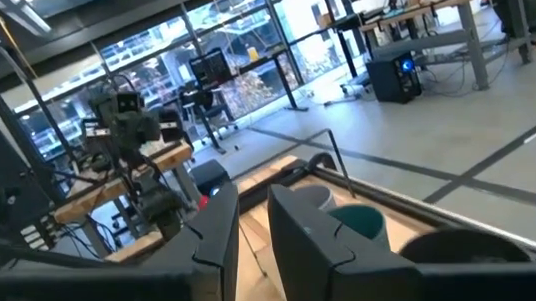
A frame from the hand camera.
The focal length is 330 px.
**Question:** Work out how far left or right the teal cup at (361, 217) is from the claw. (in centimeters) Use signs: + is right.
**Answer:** 13.1

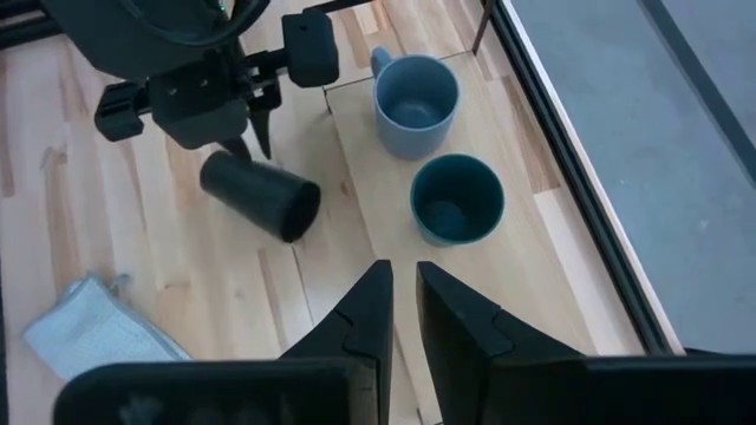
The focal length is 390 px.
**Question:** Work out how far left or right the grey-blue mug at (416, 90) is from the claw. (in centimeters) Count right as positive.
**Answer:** 3.5

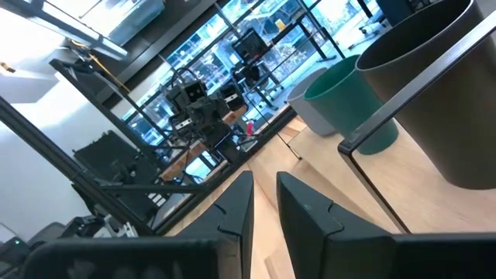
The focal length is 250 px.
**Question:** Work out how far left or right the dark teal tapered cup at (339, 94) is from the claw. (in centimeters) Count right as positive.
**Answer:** 9.0

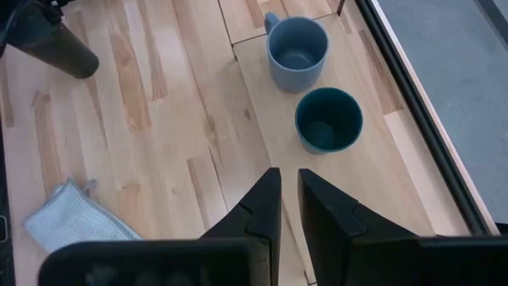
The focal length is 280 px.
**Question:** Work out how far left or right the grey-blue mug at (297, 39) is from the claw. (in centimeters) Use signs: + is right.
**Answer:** 3.4

